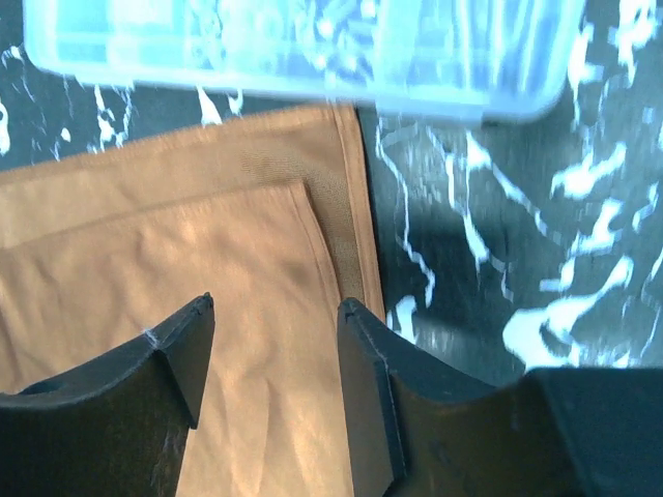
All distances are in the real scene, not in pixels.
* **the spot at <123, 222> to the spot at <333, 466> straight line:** 0.164 meters
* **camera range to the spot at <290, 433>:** 0.218 meters
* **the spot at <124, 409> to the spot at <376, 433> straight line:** 0.043 meters
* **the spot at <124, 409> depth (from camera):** 0.068 meters
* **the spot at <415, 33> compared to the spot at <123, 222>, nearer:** the spot at <415, 33>
